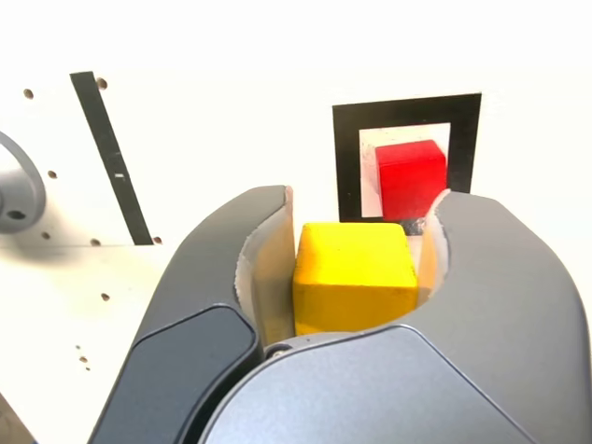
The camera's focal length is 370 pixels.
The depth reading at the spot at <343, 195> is 11.2 in.
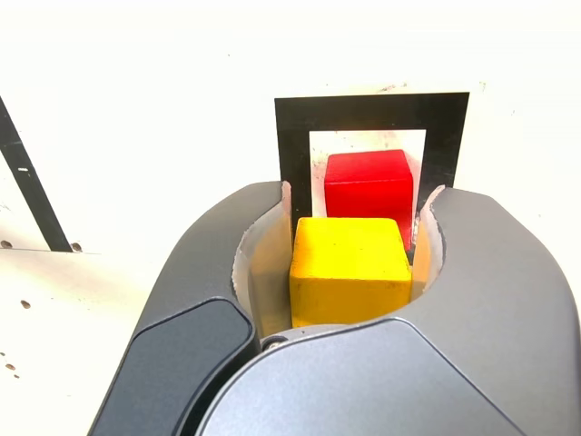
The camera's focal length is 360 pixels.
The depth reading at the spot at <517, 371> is 2.1 in.
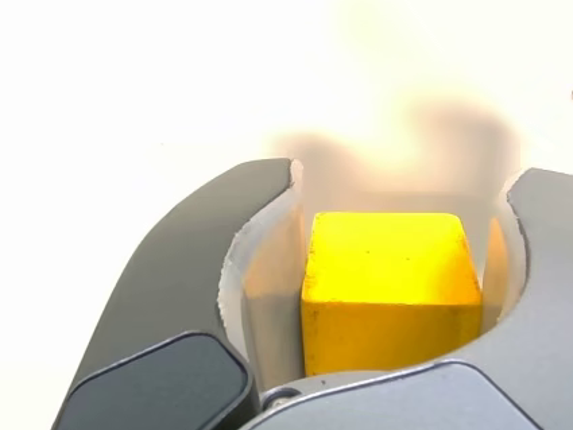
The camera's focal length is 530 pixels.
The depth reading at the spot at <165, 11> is 6.4 in.
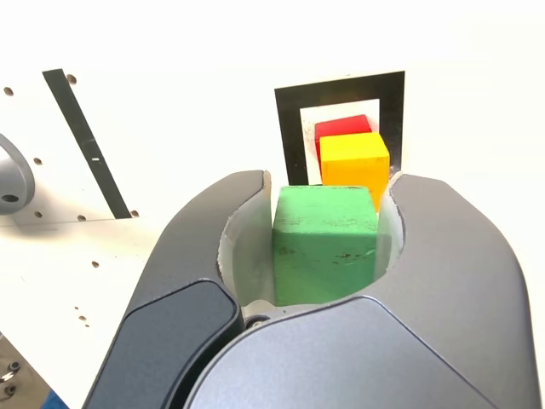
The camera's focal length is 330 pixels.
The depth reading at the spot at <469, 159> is 10.7 in.
